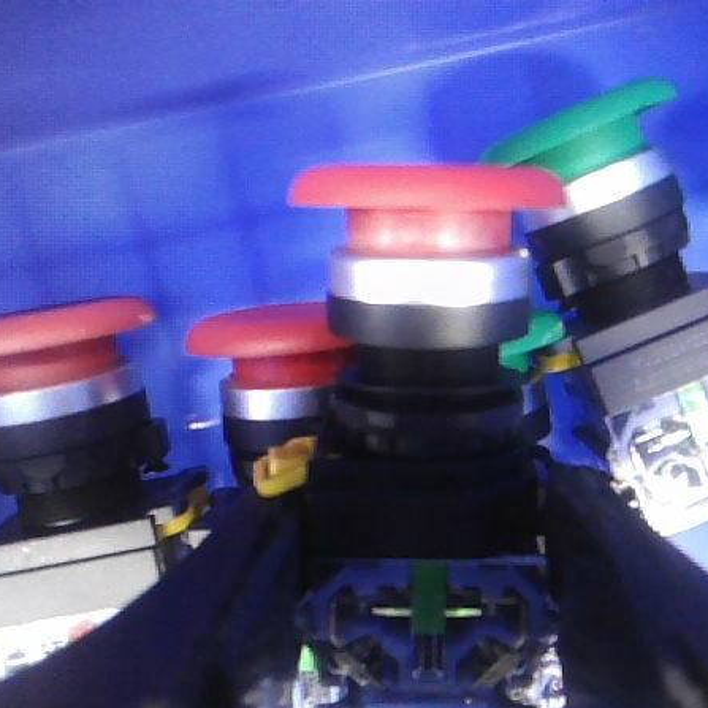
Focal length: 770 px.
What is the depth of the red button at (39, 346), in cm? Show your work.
Real span: about 1.3 cm
Edge pixels: (33, 309), (46, 386)
Apparent span = sqrt((46 - 33)^2 + (386 - 309)^2) = 78 px
Depth = focal length * real span / apparent span = 770 * 1.3 / 78 = 12.8 cm
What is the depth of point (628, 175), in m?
0.136
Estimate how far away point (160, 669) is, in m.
0.065
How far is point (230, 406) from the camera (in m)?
0.143
